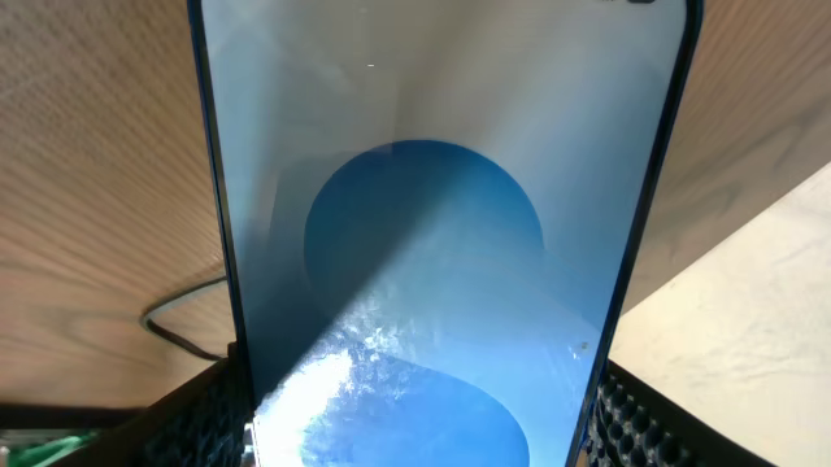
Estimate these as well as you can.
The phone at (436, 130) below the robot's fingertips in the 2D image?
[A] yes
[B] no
[B] no

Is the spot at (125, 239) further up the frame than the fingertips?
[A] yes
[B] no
[A] yes

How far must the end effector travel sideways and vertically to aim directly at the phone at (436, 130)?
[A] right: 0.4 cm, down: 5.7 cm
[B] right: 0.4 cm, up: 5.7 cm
[B] right: 0.4 cm, up: 5.7 cm

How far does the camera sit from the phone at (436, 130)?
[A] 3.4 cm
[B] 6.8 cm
[B] 6.8 cm

